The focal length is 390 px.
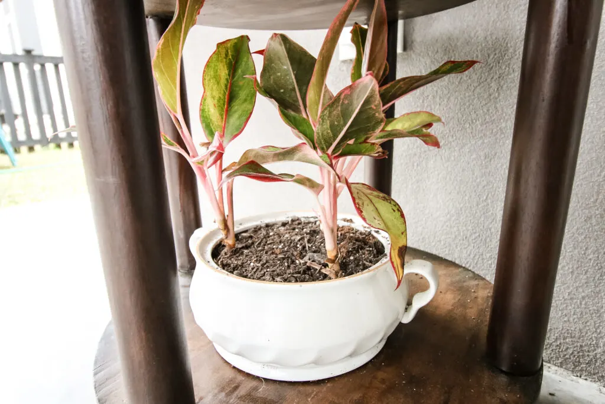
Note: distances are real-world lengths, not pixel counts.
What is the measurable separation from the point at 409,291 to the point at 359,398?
0.24 metres

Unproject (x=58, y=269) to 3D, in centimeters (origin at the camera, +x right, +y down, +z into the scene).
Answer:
(-101, 28, 160)

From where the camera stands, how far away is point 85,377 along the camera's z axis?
103 cm

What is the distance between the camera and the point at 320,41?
3.43ft

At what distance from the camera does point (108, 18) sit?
0.86 feet

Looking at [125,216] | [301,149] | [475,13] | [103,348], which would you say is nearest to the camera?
[125,216]

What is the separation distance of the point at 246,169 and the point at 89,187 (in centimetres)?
13

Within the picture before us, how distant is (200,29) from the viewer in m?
1.29

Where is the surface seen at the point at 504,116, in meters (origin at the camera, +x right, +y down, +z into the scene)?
(0.41, -0.17, 0.78)

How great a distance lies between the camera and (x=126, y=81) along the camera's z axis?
275 mm

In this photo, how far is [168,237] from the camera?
323mm

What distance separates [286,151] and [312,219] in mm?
261

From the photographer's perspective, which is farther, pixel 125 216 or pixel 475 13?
pixel 475 13

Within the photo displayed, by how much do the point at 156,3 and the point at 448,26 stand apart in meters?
0.61

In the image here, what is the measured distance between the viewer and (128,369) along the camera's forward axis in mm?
336

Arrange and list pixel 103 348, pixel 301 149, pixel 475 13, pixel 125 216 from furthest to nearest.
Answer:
1. pixel 475 13
2. pixel 103 348
3. pixel 301 149
4. pixel 125 216

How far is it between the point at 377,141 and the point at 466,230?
0.58 m

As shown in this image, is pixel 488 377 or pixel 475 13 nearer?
pixel 488 377

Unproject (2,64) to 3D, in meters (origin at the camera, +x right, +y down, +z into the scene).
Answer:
(-2.51, -1.15, 3.23)

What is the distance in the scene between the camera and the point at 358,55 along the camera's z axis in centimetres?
44

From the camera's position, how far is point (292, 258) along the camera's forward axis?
46 cm

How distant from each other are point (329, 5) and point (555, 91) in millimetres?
278
